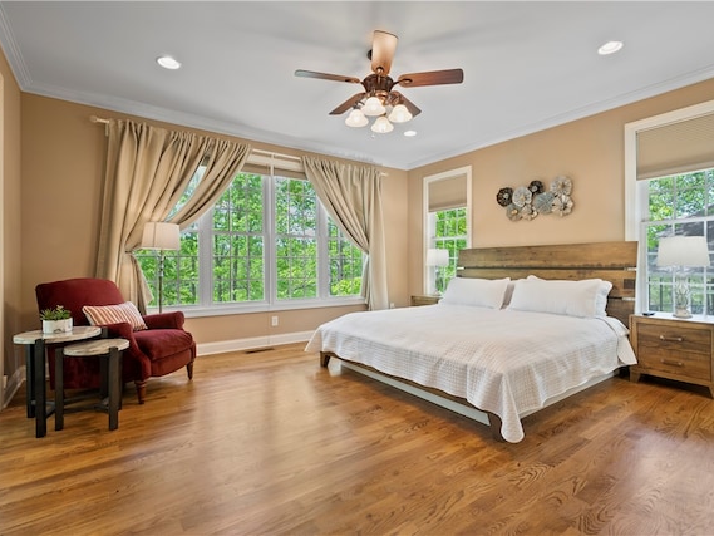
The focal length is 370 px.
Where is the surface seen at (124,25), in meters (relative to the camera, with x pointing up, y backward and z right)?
(1.70, -2.63, -1.63)

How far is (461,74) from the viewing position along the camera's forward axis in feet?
7.99

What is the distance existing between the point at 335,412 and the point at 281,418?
15.2 inches

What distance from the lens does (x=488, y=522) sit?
5.05 feet

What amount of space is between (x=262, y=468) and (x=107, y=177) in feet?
11.0

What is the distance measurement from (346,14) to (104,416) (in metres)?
3.25

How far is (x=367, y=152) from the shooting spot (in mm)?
5498

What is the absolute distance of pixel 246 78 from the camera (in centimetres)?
333

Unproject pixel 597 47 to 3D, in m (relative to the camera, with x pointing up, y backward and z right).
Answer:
(1.70, -2.79, 1.85)

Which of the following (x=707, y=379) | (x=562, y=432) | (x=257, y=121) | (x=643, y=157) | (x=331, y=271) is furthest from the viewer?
(x=331, y=271)

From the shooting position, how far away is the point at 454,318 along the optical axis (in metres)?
3.48

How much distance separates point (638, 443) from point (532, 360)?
73 centimetres

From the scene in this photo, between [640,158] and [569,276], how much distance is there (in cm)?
133

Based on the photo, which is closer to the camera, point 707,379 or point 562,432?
point 562,432

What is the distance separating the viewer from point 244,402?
2.92 meters

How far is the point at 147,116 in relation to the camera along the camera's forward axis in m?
4.00

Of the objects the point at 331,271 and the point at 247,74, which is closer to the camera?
the point at 247,74

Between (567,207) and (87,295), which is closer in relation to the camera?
(87,295)

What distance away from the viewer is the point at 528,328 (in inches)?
113

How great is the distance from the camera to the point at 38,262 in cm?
355

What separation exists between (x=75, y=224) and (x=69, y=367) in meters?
1.63

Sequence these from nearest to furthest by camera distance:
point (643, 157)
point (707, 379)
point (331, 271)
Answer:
point (707, 379)
point (643, 157)
point (331, 271)

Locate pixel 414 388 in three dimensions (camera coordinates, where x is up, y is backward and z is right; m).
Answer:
(-0.96, -2.93, 0.46)
